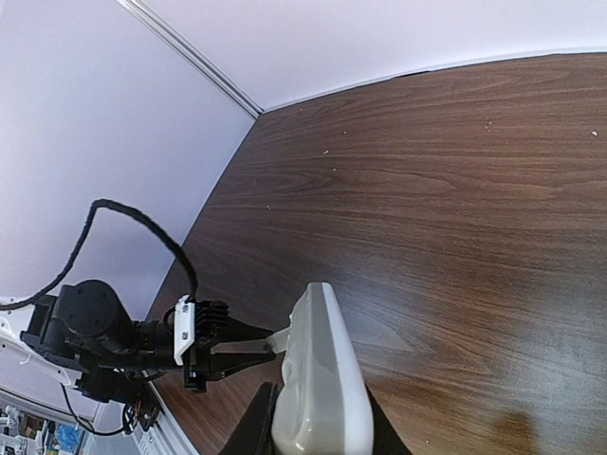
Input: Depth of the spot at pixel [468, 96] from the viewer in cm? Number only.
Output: 39.8
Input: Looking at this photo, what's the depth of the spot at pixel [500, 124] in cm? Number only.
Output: 33.9
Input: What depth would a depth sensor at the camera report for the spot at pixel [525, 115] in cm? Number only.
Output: 31.9
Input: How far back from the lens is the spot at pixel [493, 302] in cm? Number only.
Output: 25.3
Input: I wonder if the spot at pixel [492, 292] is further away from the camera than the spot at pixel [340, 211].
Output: no
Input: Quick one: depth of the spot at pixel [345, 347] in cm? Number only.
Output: 8.4
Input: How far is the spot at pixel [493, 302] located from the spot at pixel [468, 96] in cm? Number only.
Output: 30.1
